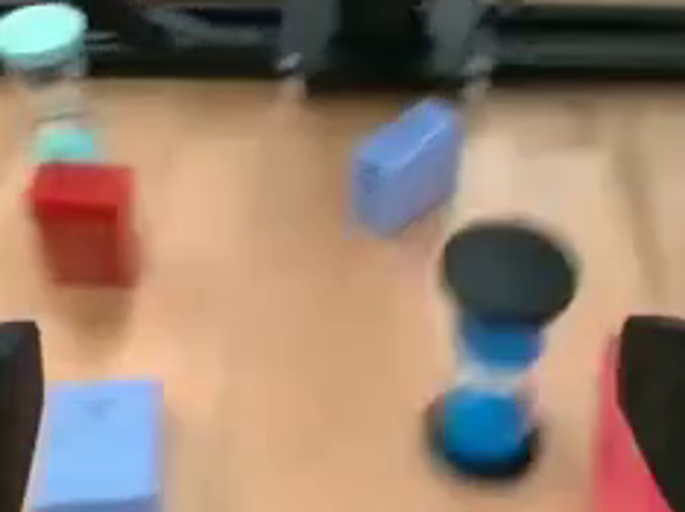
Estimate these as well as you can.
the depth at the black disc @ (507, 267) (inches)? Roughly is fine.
13
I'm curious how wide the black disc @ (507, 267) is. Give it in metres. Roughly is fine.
0.04
